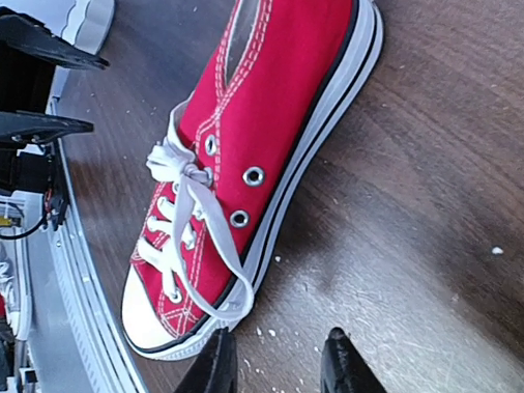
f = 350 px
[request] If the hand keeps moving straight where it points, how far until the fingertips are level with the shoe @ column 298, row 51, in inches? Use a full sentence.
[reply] The approach-axis offset between the TCP and the shoe @ column 298, row 51 is 3.1 in.
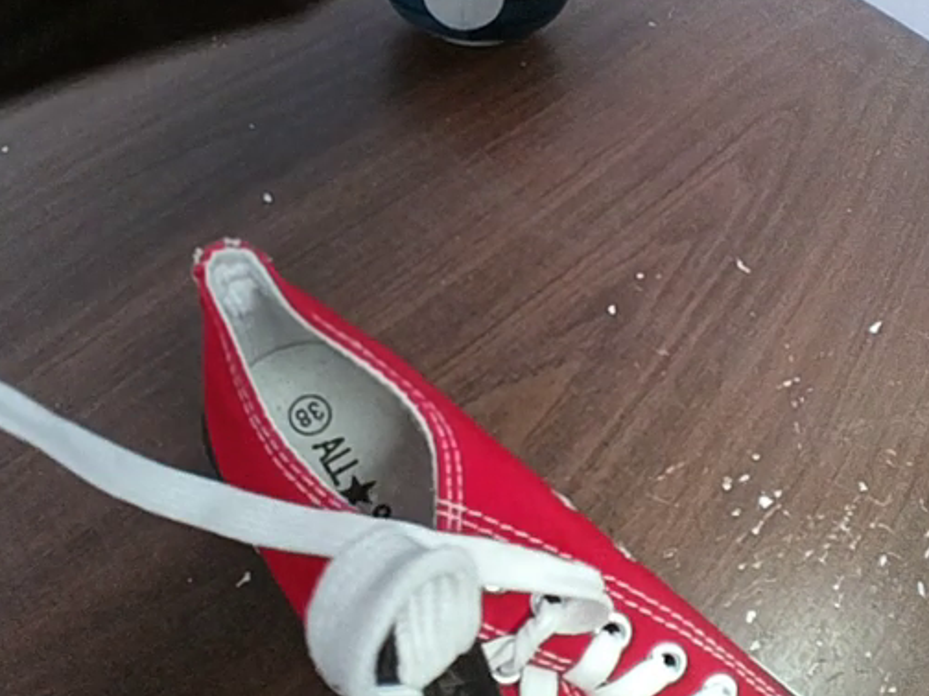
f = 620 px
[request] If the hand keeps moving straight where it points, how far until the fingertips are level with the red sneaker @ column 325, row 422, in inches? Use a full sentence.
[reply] The approach-axis offset between the TCP and the red sneaker @ column 325, row 422 is 3.3 in.
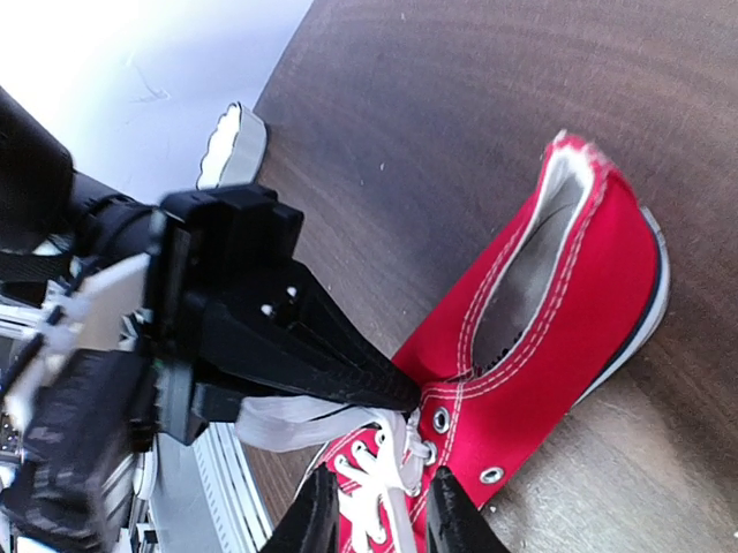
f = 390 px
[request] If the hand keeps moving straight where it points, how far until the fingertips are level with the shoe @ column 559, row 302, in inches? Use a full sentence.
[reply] The approach-axis offset between the TCP and the shoe @ column 559, row 302 is 0.9 in.
